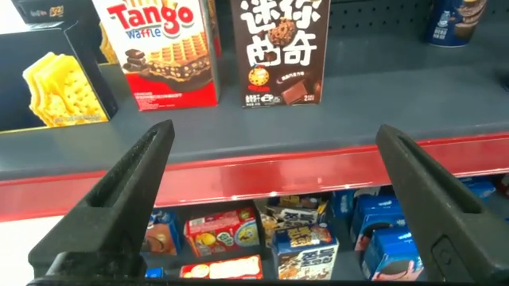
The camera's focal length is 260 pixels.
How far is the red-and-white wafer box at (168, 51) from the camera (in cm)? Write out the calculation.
Physical size ≈ 9.9 cm
Opposite edges: (116, 56), (211, 48)
Apparent size = √((211 - 116)² + (56 - 48)²) = 95 px
Distance from the camera = focal length × physical size / apparent size = 260 × 9.9 / 95 = 27.1 cm
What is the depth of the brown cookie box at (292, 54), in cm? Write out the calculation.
Physical size ≈ 8.9 cm
Opposite edges: (237, 54), (324, 54)
Apparent size = 324 - 237 = 87 px
Distance from the camera = focal length × physical size / apparent size = 260 × 8.9 / 87 = 26.6 cm
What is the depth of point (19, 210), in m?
0.256
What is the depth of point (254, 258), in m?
0.505
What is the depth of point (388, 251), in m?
0.460
